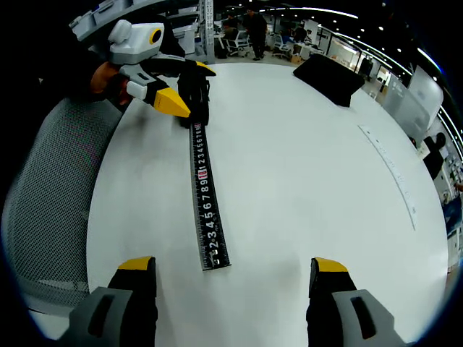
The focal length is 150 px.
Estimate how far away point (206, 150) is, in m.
0.192
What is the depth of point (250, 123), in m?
0.228
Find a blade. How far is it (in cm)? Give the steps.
Pixel: (206, 210)
Opposite edges: (193, 197), (215, 193)
Span in pixels = √((215 - 193)² + (197 - 193)²) = 22 px
True span ≈ 2.4 cm
Depth = focal length · true span / span in pixels = 150 · 2.4 / 22 = 16.4 cm
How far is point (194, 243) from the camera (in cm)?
14.1
